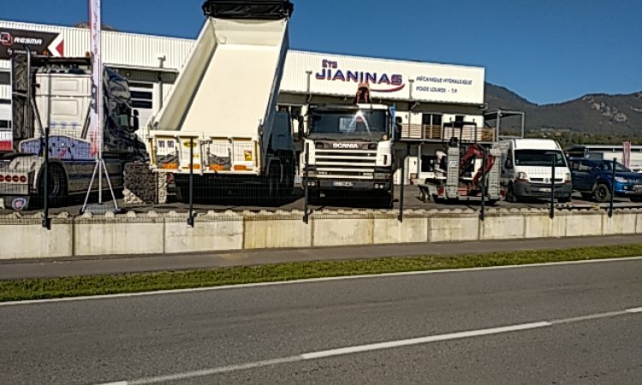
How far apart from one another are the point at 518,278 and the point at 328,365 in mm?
6280

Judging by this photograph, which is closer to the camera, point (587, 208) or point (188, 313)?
point (188, 313)

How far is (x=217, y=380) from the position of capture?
5.60 metres

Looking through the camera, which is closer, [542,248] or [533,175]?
[542,248]

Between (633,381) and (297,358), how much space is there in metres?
3.03

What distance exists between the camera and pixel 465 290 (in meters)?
10.1

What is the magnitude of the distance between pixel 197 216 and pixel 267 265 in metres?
2.38

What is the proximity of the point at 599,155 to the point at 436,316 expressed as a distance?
161 feet

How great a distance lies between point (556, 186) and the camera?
21.6 metres

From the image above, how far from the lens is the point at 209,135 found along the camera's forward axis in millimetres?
15641

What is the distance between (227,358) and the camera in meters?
6.26

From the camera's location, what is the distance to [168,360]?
6141 mm

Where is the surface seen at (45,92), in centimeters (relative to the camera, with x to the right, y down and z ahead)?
(-752, -273, 1778)

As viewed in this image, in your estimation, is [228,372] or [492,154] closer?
[228,372]

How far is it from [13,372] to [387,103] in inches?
1599

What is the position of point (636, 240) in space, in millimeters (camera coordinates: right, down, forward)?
(8560, 1312, 17656)

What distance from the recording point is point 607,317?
27.1 ft

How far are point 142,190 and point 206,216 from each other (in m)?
3.76

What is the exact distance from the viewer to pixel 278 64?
17.9m

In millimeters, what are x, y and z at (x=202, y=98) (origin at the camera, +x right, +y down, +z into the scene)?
(-3163, -2501, 17359)

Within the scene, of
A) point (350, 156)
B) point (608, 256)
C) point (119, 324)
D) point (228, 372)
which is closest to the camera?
point (228, 372)

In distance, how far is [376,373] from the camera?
19.1ft

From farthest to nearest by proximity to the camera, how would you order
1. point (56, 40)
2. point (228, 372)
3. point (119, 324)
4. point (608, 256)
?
point (56, 40) → point (608, 256) → point (119, 324) → point (228, 372)
